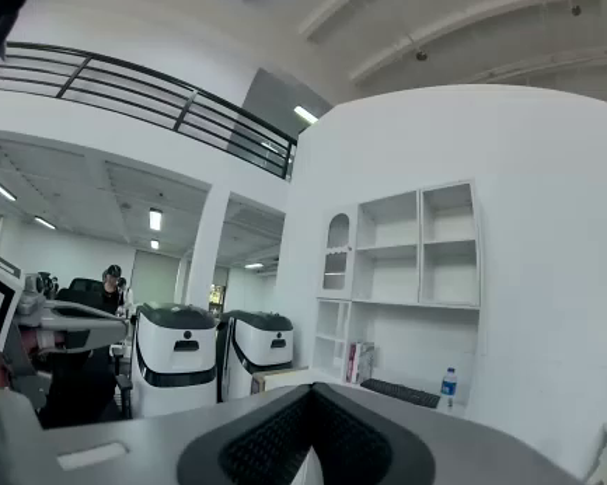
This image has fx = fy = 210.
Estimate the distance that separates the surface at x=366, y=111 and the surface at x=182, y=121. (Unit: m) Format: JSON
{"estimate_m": 2.03}
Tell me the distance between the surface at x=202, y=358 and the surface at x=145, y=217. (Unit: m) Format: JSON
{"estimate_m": 3.68}
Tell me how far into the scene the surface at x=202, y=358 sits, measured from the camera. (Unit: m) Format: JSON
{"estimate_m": 1.21}
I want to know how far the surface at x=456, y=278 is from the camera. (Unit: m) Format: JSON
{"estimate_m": 1.00}
